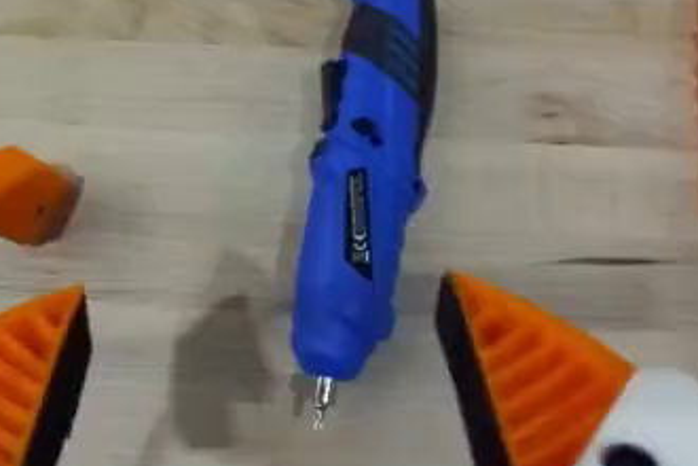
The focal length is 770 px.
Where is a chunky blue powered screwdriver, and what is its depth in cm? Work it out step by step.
Location: (366, 202)
Endpoints: (313, 187), (422, 199)
Size in pixels = √((422 − 313)² + (199 − 187)²) = 110 px
Actual size ≈ 5.3 cm
Distance from the camera = focal length × actual size / size in pixels = 770 × 5.3 / 110 = 37.1 cm
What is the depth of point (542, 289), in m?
0.39
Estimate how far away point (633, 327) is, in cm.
38.4
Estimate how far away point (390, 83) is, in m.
0.36
